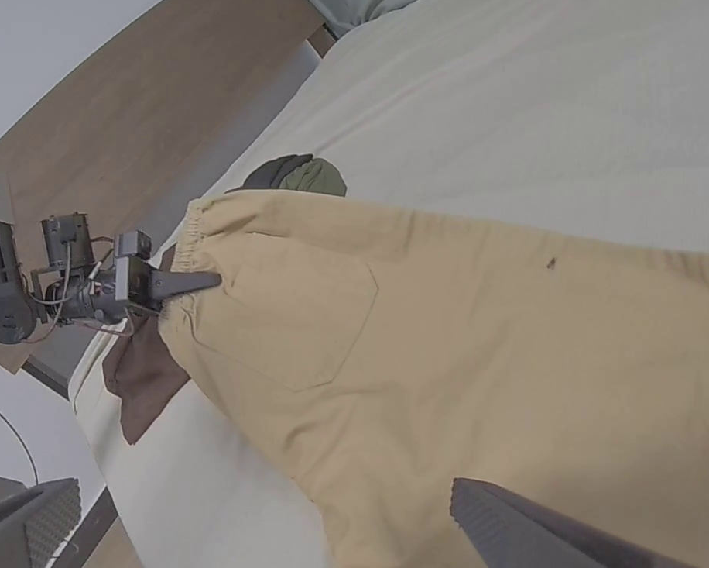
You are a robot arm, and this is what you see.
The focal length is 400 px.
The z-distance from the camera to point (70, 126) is 78 centimeters.
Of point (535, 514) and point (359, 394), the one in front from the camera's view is point (535, 514).
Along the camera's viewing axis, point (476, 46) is 64 centimeters out.
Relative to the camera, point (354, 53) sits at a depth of 106 centimeters.
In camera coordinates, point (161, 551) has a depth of 31 centimeters.
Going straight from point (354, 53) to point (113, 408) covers 108 centimeters.
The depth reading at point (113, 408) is 55 centimeters.
